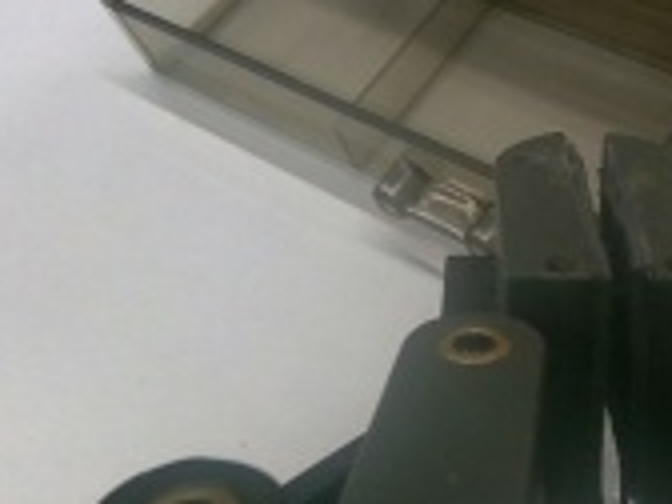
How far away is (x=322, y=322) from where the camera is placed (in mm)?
203

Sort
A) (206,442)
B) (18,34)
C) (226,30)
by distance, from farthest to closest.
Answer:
(18,34) > (226,30) > (206,442)

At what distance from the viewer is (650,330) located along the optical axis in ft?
0.245

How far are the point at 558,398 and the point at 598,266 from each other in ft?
0.043

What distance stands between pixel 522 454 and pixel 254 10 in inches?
8.65

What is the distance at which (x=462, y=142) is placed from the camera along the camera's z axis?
218 mm

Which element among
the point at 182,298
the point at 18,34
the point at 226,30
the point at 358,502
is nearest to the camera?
the point at 358,502

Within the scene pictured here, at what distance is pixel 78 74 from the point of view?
27.2 centimetres

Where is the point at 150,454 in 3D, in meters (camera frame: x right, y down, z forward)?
(-0.038, 0.043, 0.199)

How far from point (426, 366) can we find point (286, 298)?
0.139m

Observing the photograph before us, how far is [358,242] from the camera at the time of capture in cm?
21.3

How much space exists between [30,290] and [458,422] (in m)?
0.186

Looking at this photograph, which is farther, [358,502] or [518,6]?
[518,6]

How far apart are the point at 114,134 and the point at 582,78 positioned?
5.05 inches

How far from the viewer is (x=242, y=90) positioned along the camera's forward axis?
0.227m

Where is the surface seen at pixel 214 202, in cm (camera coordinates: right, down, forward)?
(-2.9, -1.3, 23.2)

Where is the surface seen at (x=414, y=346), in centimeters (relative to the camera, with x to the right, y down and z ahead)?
(0.7, 0.8, 7.5)

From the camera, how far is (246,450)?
0.631 ft

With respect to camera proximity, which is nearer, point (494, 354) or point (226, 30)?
point (494, 354)

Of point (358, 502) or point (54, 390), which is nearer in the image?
point (358, 502)

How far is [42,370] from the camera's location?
0.716 ft

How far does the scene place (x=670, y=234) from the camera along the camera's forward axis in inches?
3.10

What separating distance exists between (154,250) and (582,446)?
6.41 inches
